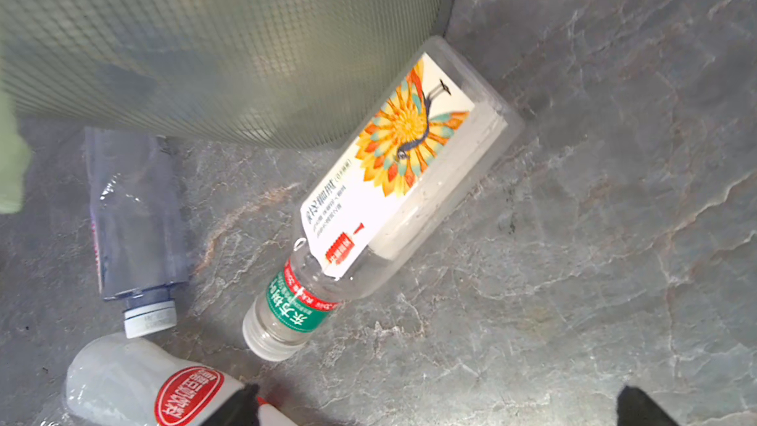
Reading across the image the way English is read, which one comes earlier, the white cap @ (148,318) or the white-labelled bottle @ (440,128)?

The white cap.

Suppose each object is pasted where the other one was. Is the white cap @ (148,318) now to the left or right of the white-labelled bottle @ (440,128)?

Right.

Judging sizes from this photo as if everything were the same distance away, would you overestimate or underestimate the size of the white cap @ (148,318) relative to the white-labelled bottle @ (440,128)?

Underestimate.

